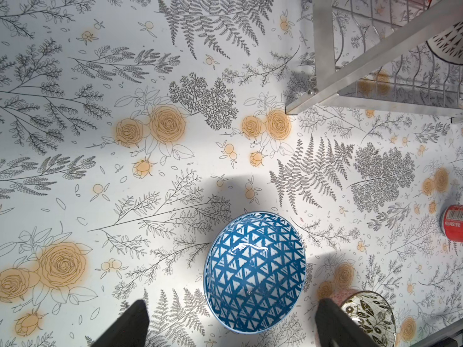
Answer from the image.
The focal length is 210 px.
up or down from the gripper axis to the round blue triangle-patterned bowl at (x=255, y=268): Down.
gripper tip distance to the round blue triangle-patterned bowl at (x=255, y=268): 0.182 m.
